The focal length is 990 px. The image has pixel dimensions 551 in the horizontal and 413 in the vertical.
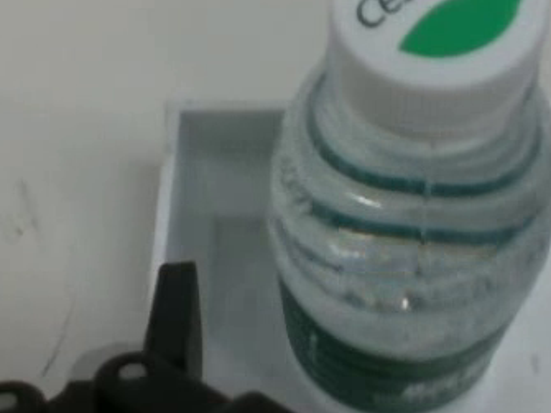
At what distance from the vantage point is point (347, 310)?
19.7 cm

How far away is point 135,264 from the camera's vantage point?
331mm

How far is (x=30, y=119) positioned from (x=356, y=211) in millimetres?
217

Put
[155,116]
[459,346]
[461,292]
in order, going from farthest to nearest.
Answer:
[155,116], [459,346], [461,292]

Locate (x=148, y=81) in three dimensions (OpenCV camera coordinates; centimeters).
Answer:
(-4.6, -4.6, 35.9)

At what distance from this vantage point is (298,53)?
0.36m

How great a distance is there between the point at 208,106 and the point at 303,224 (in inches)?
3.48

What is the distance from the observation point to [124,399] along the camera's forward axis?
130 mm

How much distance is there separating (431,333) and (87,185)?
6.95 inches

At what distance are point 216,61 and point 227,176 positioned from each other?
79mm

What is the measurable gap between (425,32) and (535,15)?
0.01 m

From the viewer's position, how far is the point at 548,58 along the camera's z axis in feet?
1.16

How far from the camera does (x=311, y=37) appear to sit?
1.188ft

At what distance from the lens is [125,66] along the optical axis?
36.2 centimetres

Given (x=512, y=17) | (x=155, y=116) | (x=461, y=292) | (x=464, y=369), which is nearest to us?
(x=512, y=17)

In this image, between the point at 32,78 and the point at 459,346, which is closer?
the point at 459,346

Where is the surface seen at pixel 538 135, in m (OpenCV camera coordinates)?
(0.044, -0.012, 0.166)

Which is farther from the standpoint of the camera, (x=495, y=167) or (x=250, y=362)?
(x=250, y=362)

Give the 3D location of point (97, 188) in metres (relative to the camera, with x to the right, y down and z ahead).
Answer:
(-0.061, -0.006, 0.343)

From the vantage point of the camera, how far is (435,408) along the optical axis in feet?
0.85

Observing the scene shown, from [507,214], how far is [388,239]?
0.02 m

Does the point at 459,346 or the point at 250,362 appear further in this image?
the point at 250,362

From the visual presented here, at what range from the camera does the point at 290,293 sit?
216 millimetres
